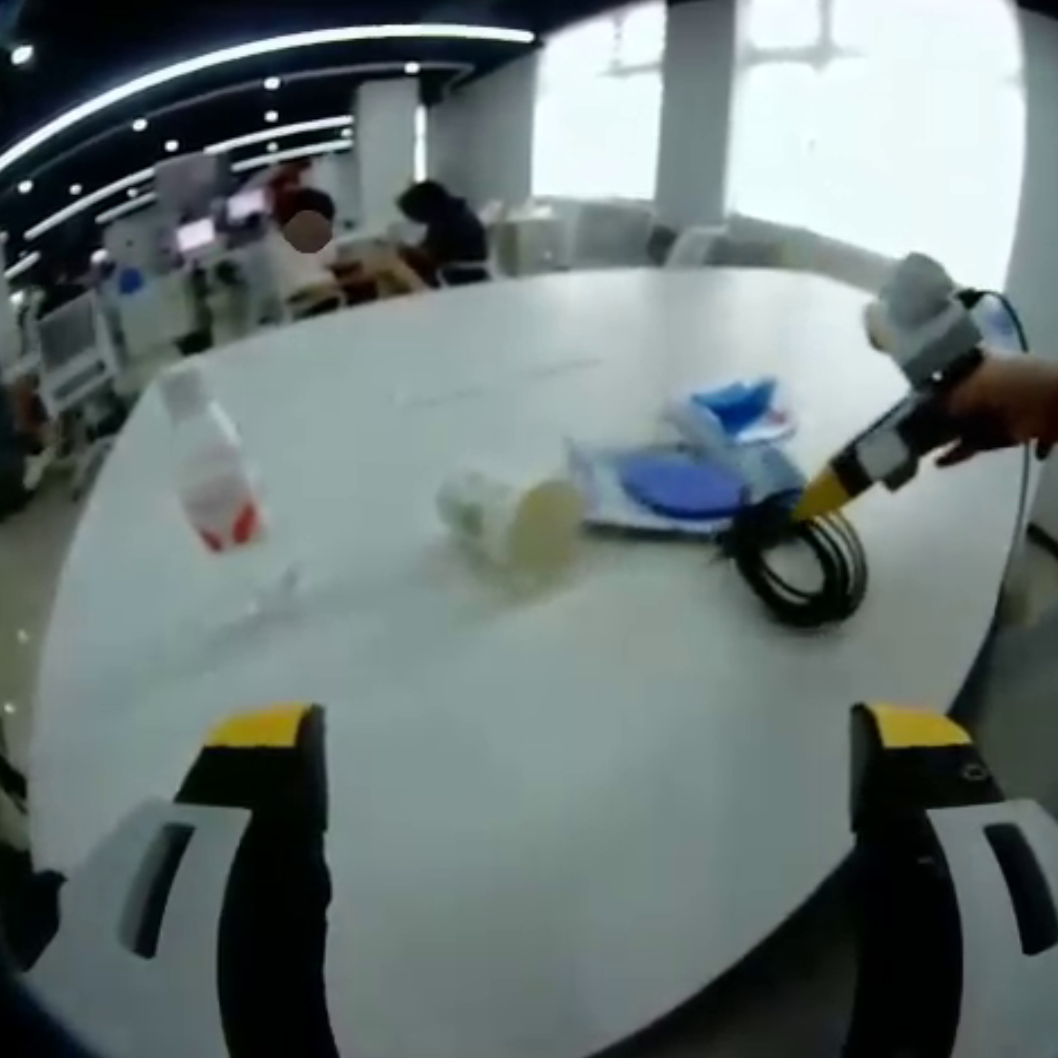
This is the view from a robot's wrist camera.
Applying a synthetic depth-of-field filter focused right near the lens, which would lose more detail, the blue disc or the small bottle at (x=215, y=484)? Answer in JSON.
Answer: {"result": "the blue disc"}
In a copy of this image mirrored left-to-right, is the paper cup to the left or right of the blue disc? Answer in JSON.
Answer: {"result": "right"}
Measuring sideways from the small bottle at (x=215, y=484), which edge of the frame, right or left, could a ruler reach in the shortest distance? Answer in JSON.
Answer: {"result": "left"}
Would `dist(the blue disc) > dist(the small bottle at (x=215, y=484))` evaluate to true, with dist measured from the camera? Answer in JSON.
Answer: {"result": "yes"}
If this photo were flipped top to bottom, would the blue disc appear to the right or left of the paper cup? Answer in JSON.
Answer: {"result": "right"}
